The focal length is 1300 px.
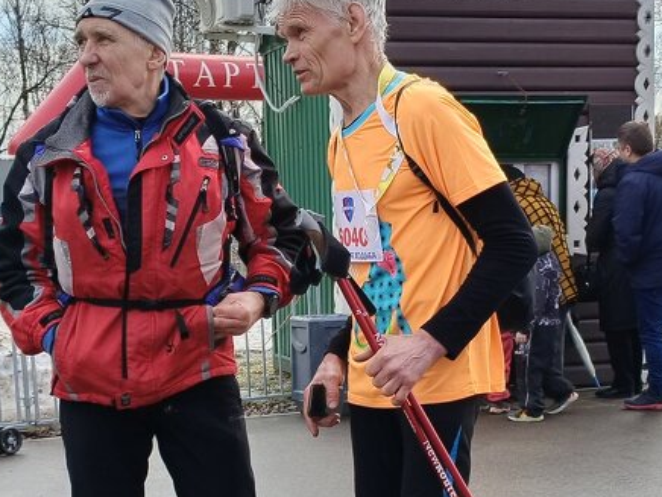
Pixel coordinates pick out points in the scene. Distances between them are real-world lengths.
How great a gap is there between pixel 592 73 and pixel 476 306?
826cm

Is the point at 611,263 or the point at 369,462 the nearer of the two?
the point at 369,462

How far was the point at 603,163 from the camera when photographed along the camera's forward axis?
10.5 m

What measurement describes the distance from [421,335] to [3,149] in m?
40.4

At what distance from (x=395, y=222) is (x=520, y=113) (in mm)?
7580

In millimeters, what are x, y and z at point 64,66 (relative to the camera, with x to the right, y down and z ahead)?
(-7814, -5329, 39478)

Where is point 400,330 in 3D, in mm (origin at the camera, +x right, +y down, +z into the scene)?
(176, 208, 3284)

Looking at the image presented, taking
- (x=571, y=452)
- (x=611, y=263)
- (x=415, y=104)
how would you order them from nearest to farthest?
(x=415, y=104) → (x=571, y=452) → (x=611, y=263)

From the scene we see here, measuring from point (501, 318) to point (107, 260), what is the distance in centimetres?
103

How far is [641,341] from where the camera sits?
10.0m

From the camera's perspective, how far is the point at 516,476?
24.0 ft

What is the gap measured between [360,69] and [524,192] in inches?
245

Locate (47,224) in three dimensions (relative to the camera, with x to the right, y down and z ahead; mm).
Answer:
(-739, -60, 3482)

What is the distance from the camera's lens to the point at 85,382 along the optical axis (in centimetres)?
341

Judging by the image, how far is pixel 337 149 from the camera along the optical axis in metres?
3.47

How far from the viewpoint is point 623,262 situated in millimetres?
9440

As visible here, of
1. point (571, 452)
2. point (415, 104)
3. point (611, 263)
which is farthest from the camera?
point (611, 263)

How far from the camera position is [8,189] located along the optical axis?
3471mm

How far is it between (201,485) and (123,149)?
0.94 metres

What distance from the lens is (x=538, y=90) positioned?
35.3 feet

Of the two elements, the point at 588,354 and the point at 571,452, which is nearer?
the point at 571,452

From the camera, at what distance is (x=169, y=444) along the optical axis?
11.9 feet

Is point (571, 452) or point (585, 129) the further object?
point (585, 129)
